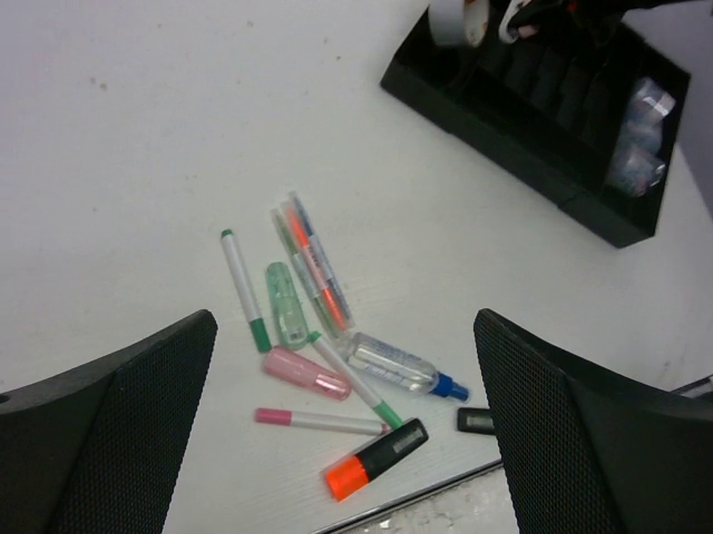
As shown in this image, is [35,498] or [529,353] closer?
[35,498]

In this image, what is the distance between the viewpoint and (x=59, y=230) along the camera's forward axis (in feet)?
1.25

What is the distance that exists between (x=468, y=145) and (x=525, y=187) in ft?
0.30

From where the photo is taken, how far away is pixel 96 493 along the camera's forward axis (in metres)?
0.09

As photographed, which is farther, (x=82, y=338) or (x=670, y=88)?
(x=670, y=88)

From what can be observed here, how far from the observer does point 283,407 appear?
1.293 feet

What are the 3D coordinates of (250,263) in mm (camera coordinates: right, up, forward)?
(-110, 7, 422)

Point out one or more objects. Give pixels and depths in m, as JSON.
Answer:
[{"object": "thin pens", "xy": [243, 293], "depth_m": 0.408}, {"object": "worktop", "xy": [134, 134], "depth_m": 0.423}]

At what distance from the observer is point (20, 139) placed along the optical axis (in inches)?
15.39

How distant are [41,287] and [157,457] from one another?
1.098 feet

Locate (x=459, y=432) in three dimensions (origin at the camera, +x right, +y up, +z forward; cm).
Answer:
(9.7, -16.4, 43.8)

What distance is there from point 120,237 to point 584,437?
0.42m

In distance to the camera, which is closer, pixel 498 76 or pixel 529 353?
pixel 529 353

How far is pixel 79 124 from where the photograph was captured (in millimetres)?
411

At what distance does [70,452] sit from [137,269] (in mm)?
345

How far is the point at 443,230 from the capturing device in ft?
1.64

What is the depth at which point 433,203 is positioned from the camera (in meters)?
0.51

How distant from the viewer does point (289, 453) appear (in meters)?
0.39
